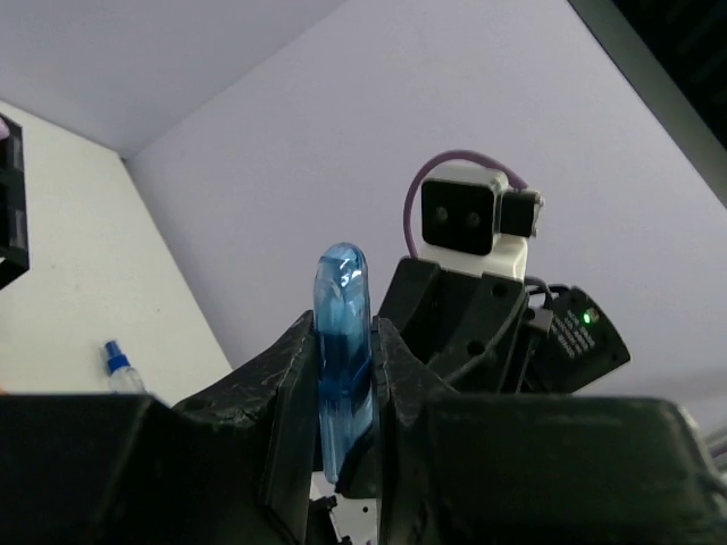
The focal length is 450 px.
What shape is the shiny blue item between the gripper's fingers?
Long and narrow with a rounded top
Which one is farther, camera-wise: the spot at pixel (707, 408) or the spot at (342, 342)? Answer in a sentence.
The spot at pixel (707, 408) is deeper.
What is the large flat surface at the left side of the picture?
A white tabletop
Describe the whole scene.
A dark gripper holds a shiny, see-through blue object upright near the middle of the view. Behind it on the right is black robotic equipment with a white camera-like module, a purple cable and a small green light. To the left is a white table with a small blue-topped clear item and part of a black object, against plain pale walls.
